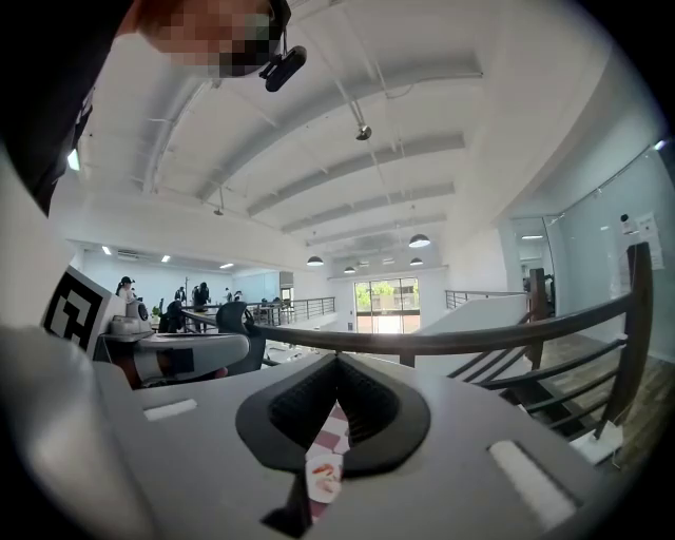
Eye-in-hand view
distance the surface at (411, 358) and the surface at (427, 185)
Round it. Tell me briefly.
Roughly 14 ft in a straight line.
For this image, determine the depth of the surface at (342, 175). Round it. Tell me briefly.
Somewhere near 10 ft.
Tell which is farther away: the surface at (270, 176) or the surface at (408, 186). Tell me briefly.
Farther: the surface at (408, 186)
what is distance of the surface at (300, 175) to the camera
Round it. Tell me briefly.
Looks like 10 ft.
